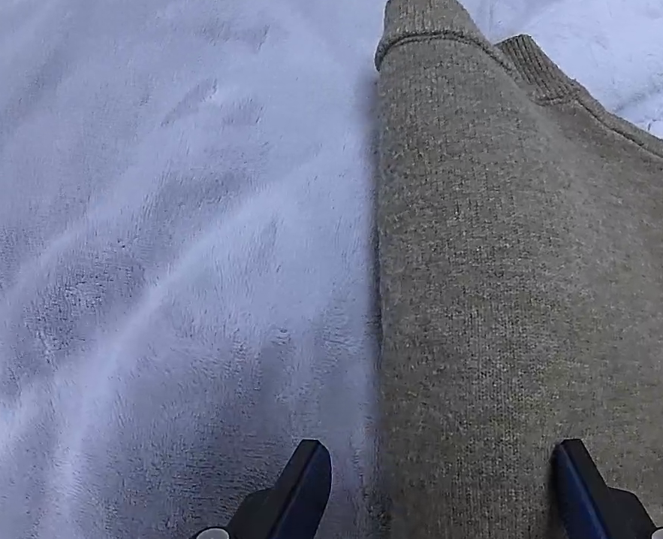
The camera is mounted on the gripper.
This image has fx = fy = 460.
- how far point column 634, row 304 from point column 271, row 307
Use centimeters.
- 12.1 cm
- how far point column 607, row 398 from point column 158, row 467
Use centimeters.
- 14.3 cm
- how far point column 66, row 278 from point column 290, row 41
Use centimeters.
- 12.5 cm
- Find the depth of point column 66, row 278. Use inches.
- 5.9 in
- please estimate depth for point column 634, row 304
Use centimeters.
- 13.0 cm
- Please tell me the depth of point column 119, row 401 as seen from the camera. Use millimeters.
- 140 mm
